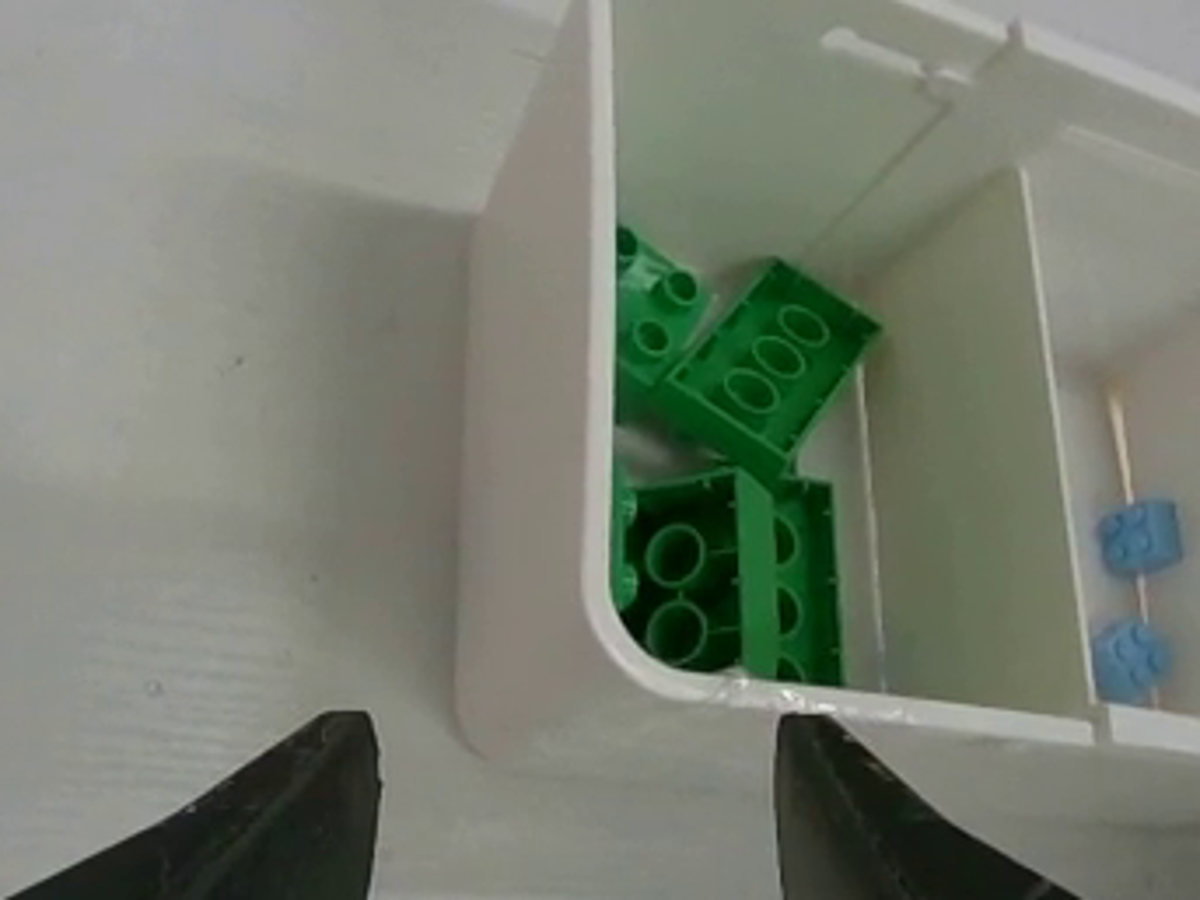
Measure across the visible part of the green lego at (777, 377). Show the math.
Physical size: about 3.1 cm
Opposite edges: (709, 333), (823, 407)
Size in the image = sqrt((823 - 709)^2 + (407 - 333)^2) = 136 px
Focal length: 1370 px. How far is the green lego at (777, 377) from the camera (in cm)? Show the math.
Depth = focal length * physical size / size in the image = 1370 * 3.1 / 136 = 31.2 cm
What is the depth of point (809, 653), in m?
0.295
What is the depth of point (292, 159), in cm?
29.0
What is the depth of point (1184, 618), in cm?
34.4
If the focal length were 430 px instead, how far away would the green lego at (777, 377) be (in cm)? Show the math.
Depth = focal length * physical size / size in the image = 430 * 3.1 / 136 = 9.8 cm
